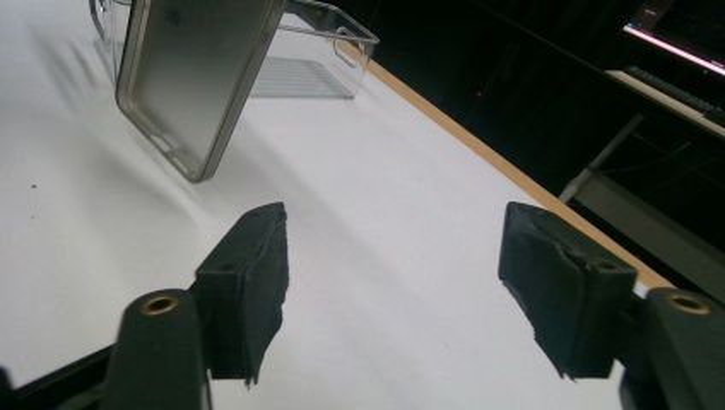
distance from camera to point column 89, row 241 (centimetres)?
19.3 cm
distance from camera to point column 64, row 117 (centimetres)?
25.3 cm
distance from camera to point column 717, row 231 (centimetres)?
137.9 cm
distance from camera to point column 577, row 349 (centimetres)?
7.3 cm
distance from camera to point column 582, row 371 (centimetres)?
7.4 cm
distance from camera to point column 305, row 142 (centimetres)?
33.9 cm
